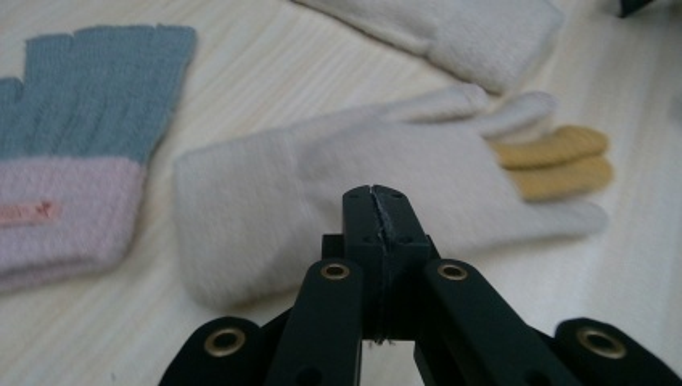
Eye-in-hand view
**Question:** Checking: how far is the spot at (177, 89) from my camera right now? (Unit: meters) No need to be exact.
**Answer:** 0.19 m.

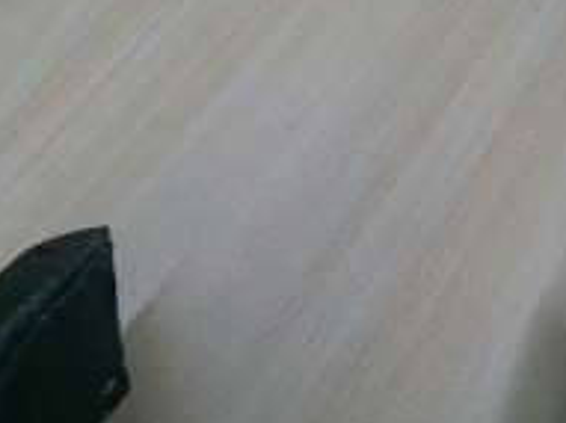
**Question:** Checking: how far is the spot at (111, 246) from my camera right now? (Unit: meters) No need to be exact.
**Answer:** 0.09 m.

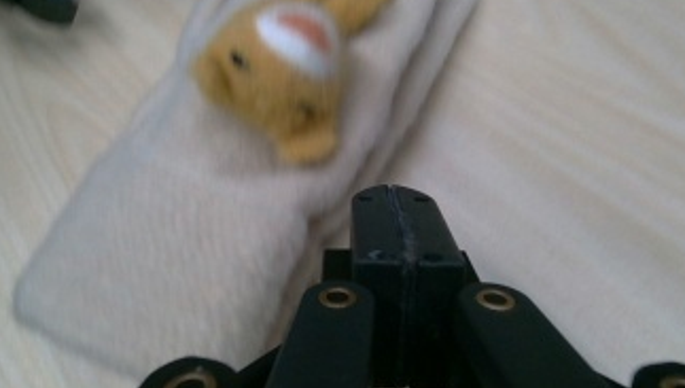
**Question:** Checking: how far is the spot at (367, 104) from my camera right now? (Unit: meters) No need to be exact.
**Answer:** 0.15 m.

